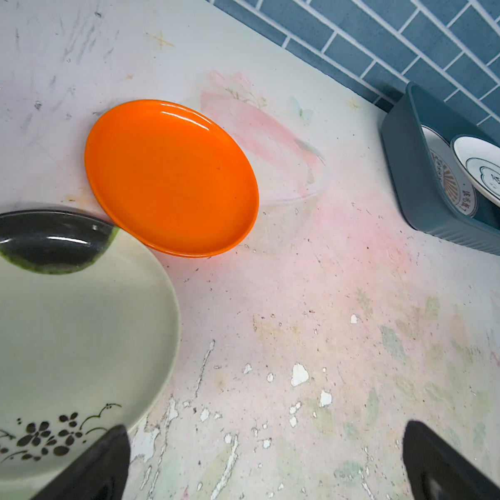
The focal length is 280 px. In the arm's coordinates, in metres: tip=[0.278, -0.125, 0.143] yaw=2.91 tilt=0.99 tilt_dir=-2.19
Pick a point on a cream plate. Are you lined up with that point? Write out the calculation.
Cream plate: at (6, 324)
Going straight down, the gripper lands at: (168, 422)
Error right in the image ≈ -0.105 m
Error up in the image ≈ 0.053 m
Image right, in the arm's axes = (cos(yaw), sin(yaw)) = (cos(2.91), sin(2.91)) = (-0.973, 0.230)
Image up, in the arm's axes = (-sin(yaw), cos(yaw)) = (-0.230, -0.973)
Move = error right × image right + error up × image up = -0.105 × (-0.973, 0.230) + 0.053 × (-0.230, -0.973) = (0.090, -0.076) m
Target = tip + move = (0.278, -0.125) + (0.090, -0.076) = (0.368, -0.201) m
Distance to move = √(0.090² + (-0.076)²) = 0.118 m
Lined up (within 0.02 m)? 0.118 ≥ 0.02, so no
